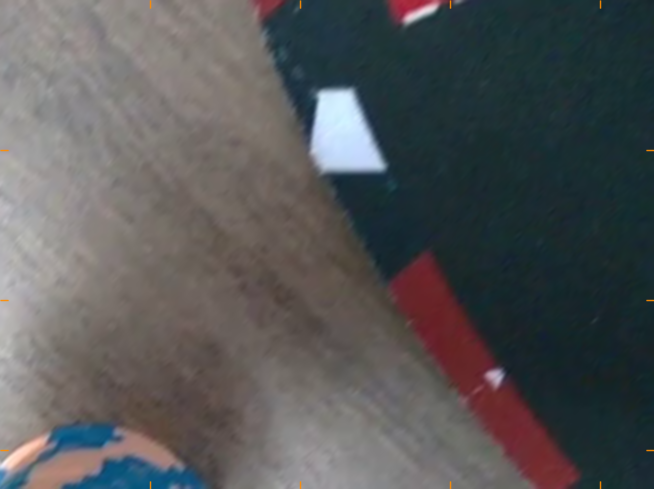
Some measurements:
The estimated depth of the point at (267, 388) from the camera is 13 cm.
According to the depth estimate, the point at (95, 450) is 12 cm from the camera.
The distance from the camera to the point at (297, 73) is 12 cm.
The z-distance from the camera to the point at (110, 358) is 13 cm.
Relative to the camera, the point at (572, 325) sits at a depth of 13 cm.
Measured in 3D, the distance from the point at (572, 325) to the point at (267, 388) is 5 cm.
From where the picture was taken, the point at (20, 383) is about 13 cm away.
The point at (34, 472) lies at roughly 12 cm from the camera.
